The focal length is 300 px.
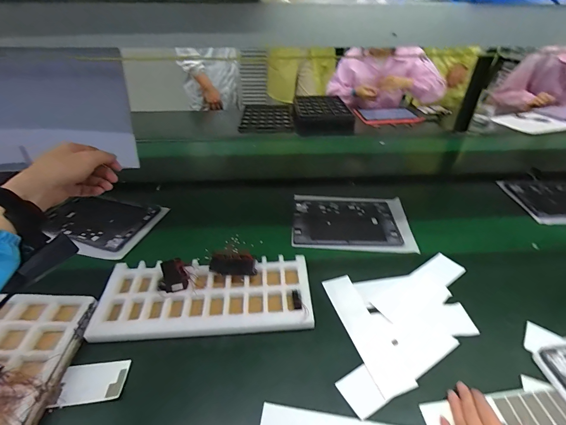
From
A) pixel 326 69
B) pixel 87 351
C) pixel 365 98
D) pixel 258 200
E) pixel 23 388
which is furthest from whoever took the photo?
pixel 326 69

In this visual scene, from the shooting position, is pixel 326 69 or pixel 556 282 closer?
pixel 556 282

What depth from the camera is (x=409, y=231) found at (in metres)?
0.71

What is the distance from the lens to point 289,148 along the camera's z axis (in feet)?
3.91

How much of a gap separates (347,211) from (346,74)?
3.272ft

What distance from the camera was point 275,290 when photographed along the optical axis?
558mm

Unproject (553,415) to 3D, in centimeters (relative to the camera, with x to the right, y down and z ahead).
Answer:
(38.0, 28.5, 42.6)

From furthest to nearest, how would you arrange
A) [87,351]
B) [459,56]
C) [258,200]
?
[459,56] > [258,200] > [87,351]

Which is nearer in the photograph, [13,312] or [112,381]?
[112,381]

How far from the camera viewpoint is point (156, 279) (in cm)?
56.9

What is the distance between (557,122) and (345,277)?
125.4cm

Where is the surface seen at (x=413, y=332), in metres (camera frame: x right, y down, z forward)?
(0.224, 0.206, 0.521)

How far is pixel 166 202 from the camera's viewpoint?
0.88m

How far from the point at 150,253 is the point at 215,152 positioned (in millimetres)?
575

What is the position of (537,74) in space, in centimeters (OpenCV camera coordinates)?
(122.6, -66.6, 145.9)

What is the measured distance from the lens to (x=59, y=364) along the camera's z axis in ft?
1.47

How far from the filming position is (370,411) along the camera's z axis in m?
0.42

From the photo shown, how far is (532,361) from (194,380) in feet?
1.74

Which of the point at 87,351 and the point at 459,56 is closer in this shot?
the point at 87,351

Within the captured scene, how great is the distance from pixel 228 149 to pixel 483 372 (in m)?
0.99

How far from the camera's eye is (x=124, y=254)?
2.147 ft

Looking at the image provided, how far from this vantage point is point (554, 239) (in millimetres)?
695

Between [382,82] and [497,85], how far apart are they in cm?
69.1
